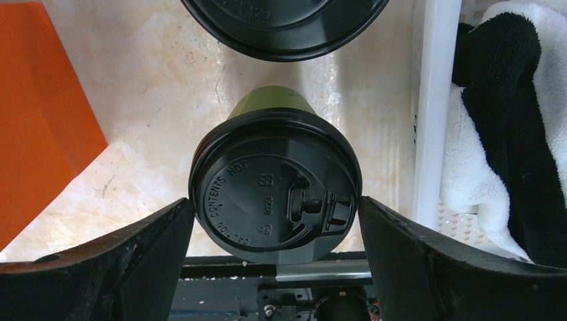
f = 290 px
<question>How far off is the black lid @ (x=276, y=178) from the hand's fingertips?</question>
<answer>It's 1.9 cm.</answer>
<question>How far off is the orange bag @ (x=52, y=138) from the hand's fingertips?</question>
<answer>It's 15.5 cm.</answer>
